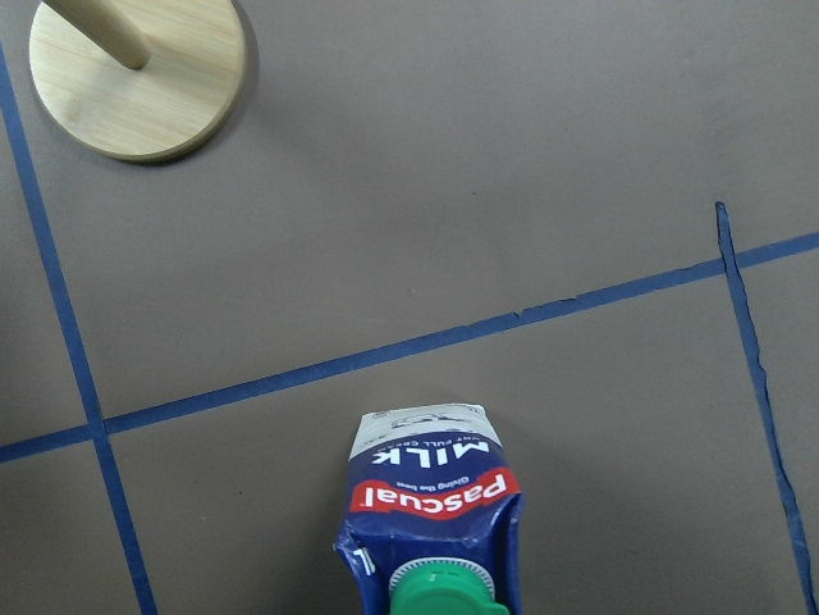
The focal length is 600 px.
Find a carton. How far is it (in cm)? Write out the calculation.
Pixel: (433, 513)
Edges: (347, 509), (521, 509)
Size in the image = 521 - 347 = 174 px
Physical size ≈ 5.5 cm
Distance = focal length * physical size / size in the image = 600 * 5.5 / 174 = 19.0 cm
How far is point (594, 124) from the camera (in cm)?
36.2
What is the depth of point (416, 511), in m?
0.193
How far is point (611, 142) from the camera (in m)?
0.363
